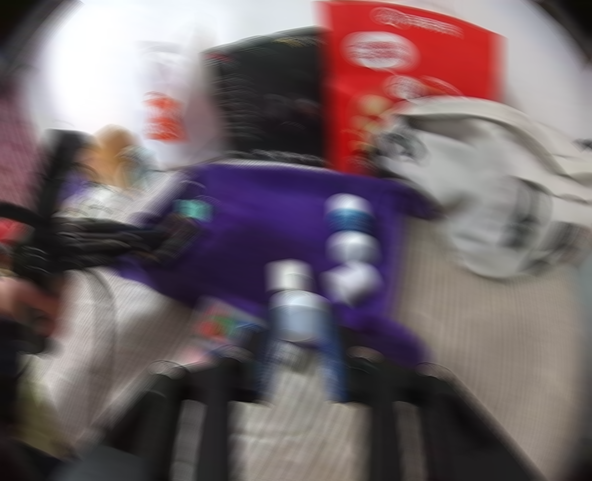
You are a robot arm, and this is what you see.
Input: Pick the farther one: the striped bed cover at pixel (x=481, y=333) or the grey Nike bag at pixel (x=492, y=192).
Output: The striped bed cover is the farther one.
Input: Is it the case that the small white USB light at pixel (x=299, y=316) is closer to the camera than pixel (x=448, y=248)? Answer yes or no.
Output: yes
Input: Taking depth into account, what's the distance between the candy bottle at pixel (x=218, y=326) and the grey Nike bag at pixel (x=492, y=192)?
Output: That's roughly 25.3cm.
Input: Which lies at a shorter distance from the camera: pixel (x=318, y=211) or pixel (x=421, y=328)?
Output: Pixel (x=421, y=328) is the nearer one.
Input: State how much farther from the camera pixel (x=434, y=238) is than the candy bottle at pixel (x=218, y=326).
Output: 8.9cm.
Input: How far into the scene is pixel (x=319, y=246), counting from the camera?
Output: The depth is 25.1cm.
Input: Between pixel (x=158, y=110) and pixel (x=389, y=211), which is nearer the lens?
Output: Closer: pixel (x=389, y=211)
